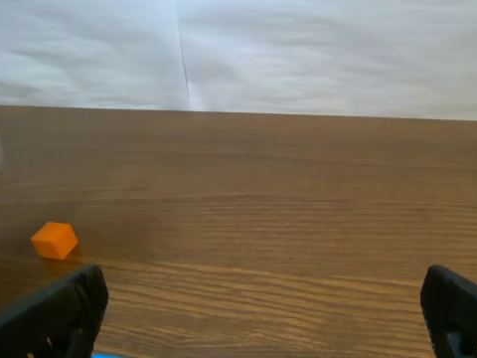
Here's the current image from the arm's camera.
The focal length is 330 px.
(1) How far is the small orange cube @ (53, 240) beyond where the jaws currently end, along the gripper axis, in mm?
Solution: Roughly 179 millimeters
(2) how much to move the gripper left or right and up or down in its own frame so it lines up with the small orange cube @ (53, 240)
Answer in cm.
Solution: Left by 21.4 centimeters / down by 12.9 centimeters
